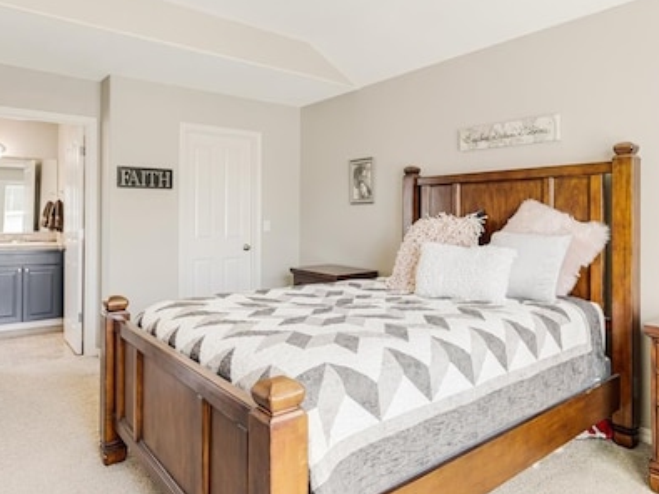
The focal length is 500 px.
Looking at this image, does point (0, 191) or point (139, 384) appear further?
point (0, 191)

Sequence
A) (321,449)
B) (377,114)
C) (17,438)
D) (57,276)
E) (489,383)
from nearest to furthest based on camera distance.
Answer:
1. (321,449)
2. (489,383)
3. (17,438)
4. (377,114)
5. (57,276)

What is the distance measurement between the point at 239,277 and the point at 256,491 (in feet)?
12.4

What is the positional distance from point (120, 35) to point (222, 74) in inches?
38.0

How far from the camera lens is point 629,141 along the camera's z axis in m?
2.66

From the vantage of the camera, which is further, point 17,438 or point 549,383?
point 17,438

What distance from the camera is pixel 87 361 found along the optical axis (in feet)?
14.7

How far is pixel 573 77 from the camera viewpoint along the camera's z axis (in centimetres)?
288

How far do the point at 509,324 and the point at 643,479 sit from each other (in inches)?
40.6

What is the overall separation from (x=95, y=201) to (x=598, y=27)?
4.11 m

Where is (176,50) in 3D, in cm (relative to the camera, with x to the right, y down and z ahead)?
(-108, -140, 351)

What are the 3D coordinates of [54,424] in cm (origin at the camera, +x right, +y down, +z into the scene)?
(-160, 103, 311)

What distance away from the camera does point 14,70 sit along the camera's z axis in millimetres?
4064

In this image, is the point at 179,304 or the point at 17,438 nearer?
the point at 179,304

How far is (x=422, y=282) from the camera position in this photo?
2.79 metres

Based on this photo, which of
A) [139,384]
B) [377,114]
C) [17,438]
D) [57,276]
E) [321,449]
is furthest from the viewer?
[57,276]

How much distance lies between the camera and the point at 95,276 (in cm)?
450

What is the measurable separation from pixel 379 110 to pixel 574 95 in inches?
70.4

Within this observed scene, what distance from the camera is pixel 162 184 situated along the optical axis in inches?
175

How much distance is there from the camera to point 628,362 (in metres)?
2.60

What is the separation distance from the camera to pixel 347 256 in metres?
4.73

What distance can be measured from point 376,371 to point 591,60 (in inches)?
93.7

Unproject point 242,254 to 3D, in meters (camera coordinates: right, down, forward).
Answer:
(-0.85, 0.06, 5.02)
